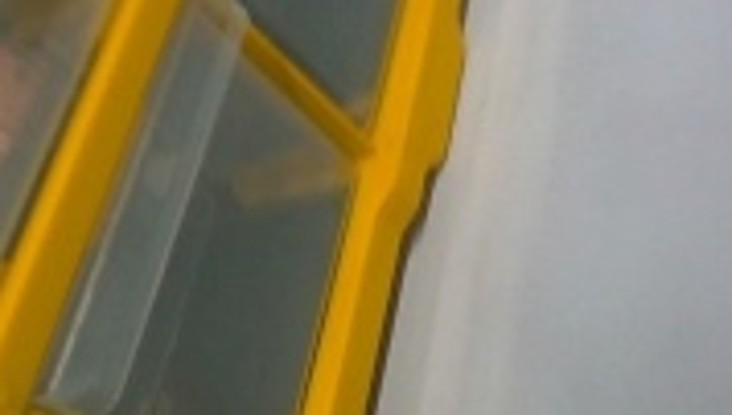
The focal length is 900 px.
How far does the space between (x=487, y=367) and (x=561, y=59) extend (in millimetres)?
106

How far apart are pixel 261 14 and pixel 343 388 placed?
10.7 cm

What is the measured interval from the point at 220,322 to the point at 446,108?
0.12 m

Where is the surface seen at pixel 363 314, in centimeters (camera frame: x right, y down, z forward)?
(-0.1, 3.1, 25.9)

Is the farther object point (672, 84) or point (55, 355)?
point (672, 84)

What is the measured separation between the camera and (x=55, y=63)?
20.0 centimetres

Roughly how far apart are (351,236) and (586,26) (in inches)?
4.00

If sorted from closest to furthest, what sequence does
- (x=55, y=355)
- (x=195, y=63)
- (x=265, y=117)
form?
1. (x=55, y=355)
2. (x=195, y=63)
3. (x=265, y=117)

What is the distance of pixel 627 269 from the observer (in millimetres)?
237

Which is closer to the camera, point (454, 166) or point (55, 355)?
point (55, 355)

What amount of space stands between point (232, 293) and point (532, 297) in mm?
83

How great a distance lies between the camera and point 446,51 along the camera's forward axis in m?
0.31

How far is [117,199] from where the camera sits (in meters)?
0.20

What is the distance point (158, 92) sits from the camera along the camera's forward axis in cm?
21.4

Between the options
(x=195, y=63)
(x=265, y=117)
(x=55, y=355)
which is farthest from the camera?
(x=265, y=117)

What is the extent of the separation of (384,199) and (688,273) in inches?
3.56

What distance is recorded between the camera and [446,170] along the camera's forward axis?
29.8 cm

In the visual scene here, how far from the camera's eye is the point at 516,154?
0.28m

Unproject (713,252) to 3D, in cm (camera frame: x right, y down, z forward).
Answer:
(8.5, 1.2, 22.6)

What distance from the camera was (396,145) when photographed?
28.3 cm

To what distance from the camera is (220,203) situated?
0.23 m

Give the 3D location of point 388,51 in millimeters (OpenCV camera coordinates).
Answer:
(7, -51, 305)

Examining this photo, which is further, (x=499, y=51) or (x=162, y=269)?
(x=499, y=51)
